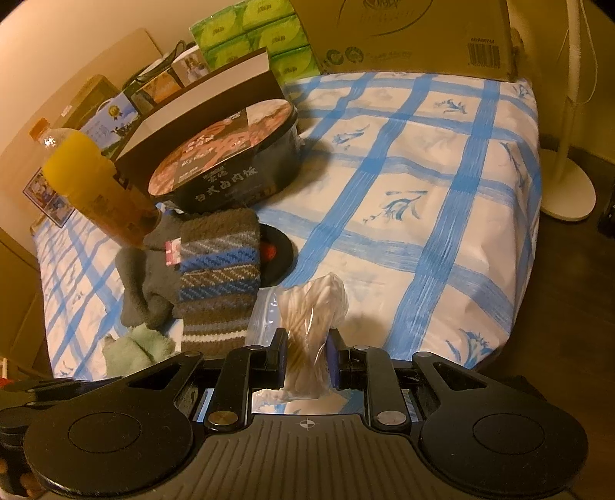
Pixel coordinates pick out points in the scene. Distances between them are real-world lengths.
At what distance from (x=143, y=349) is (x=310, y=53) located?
63.0 centimetres

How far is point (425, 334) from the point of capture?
19.3 centimetres

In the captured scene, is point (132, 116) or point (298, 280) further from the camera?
point (132, 116)

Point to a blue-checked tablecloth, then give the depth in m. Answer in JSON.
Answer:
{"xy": [404, 184], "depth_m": 0.282}

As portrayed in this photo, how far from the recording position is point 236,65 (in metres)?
0.492

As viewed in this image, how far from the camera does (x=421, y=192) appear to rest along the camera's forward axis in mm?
268

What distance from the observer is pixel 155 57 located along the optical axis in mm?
1353

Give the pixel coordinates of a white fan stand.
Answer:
[565, 184]

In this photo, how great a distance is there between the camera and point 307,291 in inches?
5.86

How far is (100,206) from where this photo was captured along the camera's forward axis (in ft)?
1.020

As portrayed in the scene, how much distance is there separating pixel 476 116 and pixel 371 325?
318 millimetres

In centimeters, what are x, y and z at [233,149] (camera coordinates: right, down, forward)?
(-7.7, -12.5, 28.2)

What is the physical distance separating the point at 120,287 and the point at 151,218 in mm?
119

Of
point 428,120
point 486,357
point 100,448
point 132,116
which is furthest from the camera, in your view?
point 132,116

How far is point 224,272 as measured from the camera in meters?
0.265

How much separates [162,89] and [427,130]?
2.647ft

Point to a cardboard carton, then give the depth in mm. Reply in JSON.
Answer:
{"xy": [415, 30], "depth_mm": 338}

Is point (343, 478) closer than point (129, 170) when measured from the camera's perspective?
Yes

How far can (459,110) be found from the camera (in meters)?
0.318

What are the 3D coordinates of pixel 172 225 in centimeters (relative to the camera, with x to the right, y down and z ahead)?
(-17.2, -5.2, 33.7)

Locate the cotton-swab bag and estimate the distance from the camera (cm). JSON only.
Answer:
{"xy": [311, 307], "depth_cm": 14.2}
